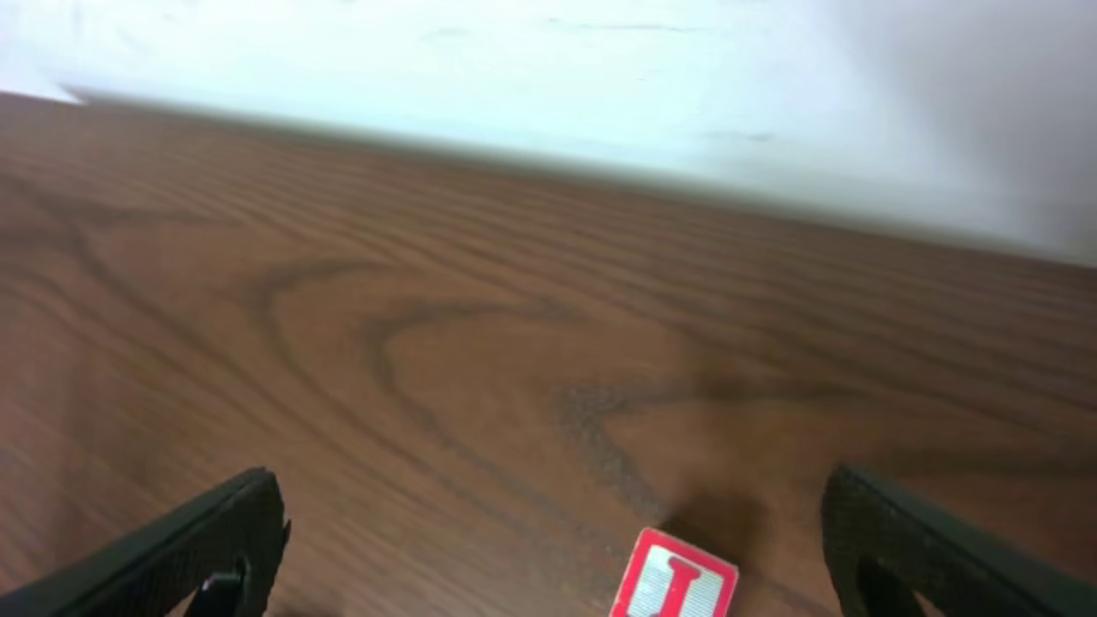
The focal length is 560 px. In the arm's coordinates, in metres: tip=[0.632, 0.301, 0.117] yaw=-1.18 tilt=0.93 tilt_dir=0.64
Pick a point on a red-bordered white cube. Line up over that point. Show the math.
Red-bordered white cube: pixel (679, 581)
Spot straight below the gripper: (632, 542)
Error right in the picture ≈ 0.013 m
Error up in the picture ≈ -0.011 m
Picture right, in the arm's axes = (cos(yaw), sin(yaw)) = (cos(-1.18), sin(-1.18)) = (0.381, -0.925)
Picture up, in the arm's axes = (-sin(yaw), cos(yaw)) = (0.925, 0.381)
Move = error right * picture right + error up * picture up = 0.013 * (0.381, -0.925) + (-0.011) * (0.925, 0.381) = (-0.005, -0.016) m
Goal = tip + move = (0.632, 0.301) + (-0.005, -0.016) = (0.627, 0.285) m
Length of the move = sqrt((-0.005)^2 + (-0.016)^2) = 0.017 m
Lined up already (within 0.02 m)? 0.017 < 0.02, so yes
